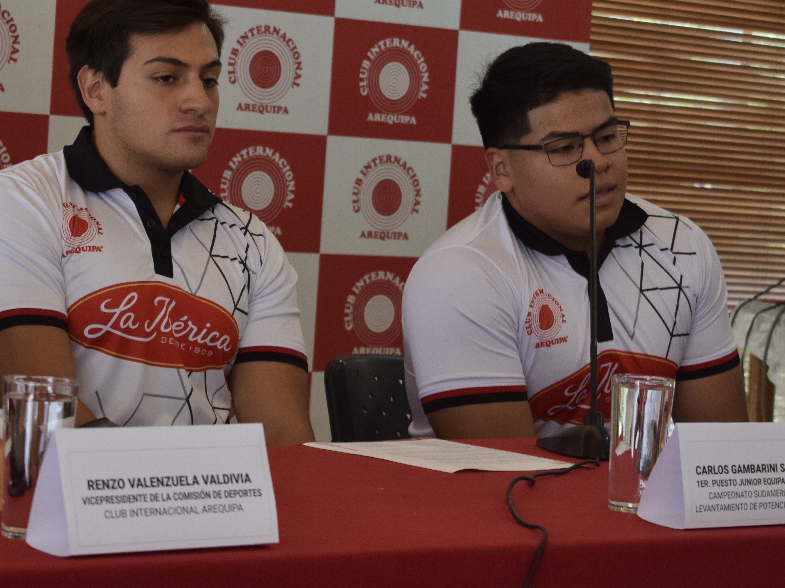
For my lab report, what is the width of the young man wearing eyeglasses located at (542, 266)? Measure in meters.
The width across the young man wearing eyeglasses located at (542, 266) works out to 0.542 m.
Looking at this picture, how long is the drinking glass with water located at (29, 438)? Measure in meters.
The span of the drinking glass with water located at (29, 438) along its longest direction is 0.123 m.
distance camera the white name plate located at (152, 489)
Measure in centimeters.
From the lens, the white name plate located at (152, 489) is about 109.4 cm away.
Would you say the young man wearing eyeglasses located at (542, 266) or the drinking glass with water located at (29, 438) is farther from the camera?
Between the drinking glass with water located at (29, 438) and the young man wearing eyeglasses located at (542, 266), the one that lies farther from the camera is the young man wearing eyeglasses.
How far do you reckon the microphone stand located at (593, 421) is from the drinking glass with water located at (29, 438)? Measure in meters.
Going straight from the microphone stand located at (593, 421) to the drinking glass with water located at (29, 438) covers 0.695 m.
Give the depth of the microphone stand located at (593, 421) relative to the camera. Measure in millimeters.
The estimated depth of the microphone stand located at (593, 421) from the camera is 1583 mm.
